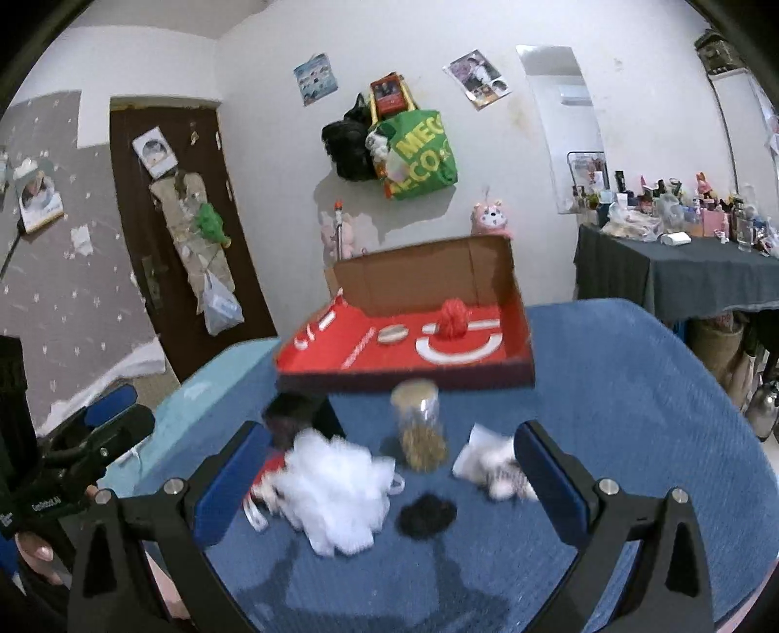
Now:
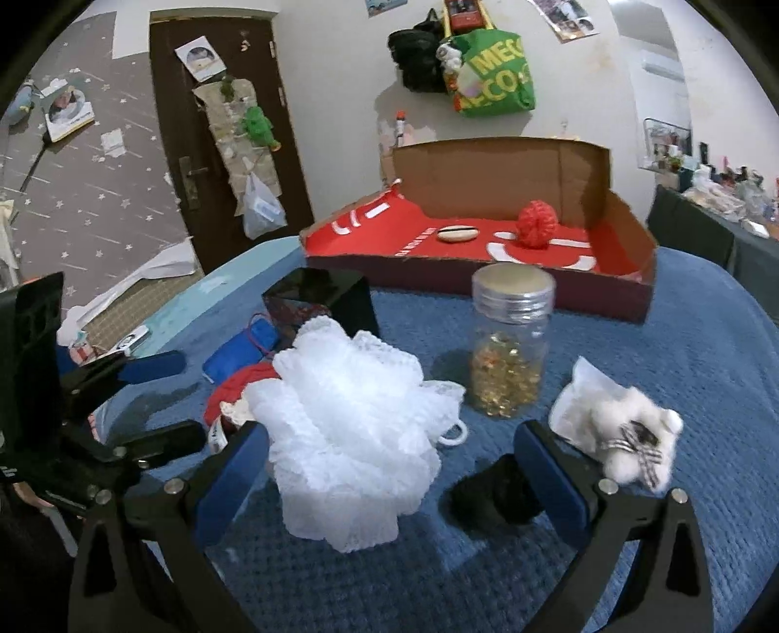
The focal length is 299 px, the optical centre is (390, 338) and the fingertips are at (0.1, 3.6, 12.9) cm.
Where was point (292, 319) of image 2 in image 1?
[286, 430]
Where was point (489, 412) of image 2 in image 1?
[417, 469]
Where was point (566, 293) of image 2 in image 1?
[469, 380]
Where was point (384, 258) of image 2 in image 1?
[338, 375]
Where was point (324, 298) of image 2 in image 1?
[305, 417]
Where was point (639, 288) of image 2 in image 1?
[521, 366]
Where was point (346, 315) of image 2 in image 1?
[321, 423]
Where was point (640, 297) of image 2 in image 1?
[525, 371]
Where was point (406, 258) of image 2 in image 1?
[353, 373]
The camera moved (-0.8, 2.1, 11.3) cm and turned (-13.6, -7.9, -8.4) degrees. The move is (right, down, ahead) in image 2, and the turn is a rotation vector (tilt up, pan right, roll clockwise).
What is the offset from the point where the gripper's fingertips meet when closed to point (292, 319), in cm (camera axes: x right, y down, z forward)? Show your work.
In image 1: (286, 430)
Lens distortion: too large to triangulate
Depth by eye ≈ 19.4 cm
Right of the camera ≈ -6.6 cm
Down from the camera ≈ -1.2 cm
Offset = (right, down, depth) − fingertips = (-6.6, -1.2, 19.4) − (0.1, 3.6, 12.9) = (-6.7, -4.8, 6.5) cm
Would the fingertips close on that exact spot? no
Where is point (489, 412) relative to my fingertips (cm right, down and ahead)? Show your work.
In image 1: (417, 469)
Lens distortion: too large to triangulate
Depth by eye ≈ 15.9 cm
Right of the camera ≈ 5.6 cm
Down from the camera ≈ 4.2 cm
Offset = (right, down, depth) − fingertips = (5.6, 4.2, 15.9) − (0.1, 3.6, 12.9) = (5.5, 0.6, 3.0) cm
Would the fingertips close on that exact spot? no
